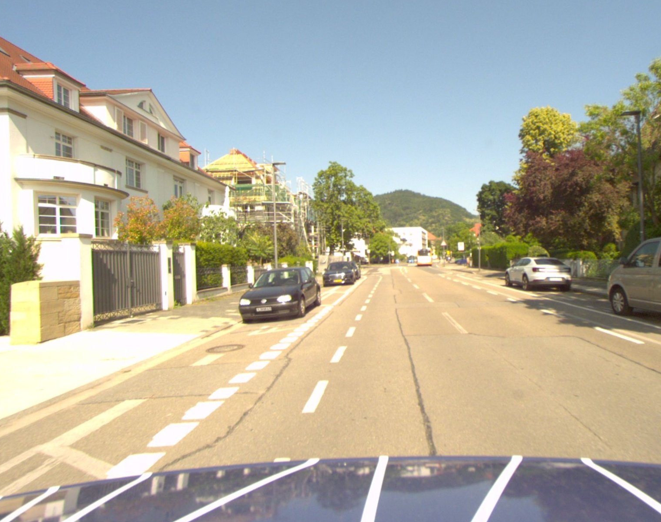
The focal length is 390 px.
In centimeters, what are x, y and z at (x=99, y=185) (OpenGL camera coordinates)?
(-985, 329, -1880)

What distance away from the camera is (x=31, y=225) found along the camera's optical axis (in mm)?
17191

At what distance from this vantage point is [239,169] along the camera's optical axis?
46.6 meters

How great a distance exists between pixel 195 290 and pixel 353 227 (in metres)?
53.8

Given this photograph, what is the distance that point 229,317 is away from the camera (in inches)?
507

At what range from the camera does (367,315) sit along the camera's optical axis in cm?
1158

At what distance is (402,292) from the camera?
1926cm

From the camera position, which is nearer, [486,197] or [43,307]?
[43,307]

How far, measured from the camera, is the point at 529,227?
2446 cm

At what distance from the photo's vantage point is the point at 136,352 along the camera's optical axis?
28.7 ft

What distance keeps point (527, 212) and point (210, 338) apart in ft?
73.7

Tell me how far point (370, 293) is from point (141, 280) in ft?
30.7

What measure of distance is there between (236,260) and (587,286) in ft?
56.5

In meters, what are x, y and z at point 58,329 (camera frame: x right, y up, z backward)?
(-5.82, -1.49, -9.55)

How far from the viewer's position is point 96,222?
62.6 feet

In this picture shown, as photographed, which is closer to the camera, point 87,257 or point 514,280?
point 87,257

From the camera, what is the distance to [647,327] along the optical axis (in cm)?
809

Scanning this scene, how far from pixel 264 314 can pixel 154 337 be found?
254 cm

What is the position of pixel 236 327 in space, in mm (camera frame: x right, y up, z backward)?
(-2511, -1846, -11437)

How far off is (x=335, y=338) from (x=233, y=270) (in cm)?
1210

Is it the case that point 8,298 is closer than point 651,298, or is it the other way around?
point 651,298

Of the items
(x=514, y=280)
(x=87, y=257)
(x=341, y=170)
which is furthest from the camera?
(x=341, y=170)

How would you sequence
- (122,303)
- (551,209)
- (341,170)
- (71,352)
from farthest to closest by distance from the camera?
(341,170)
(551,209)
(122,303)
(71,352)
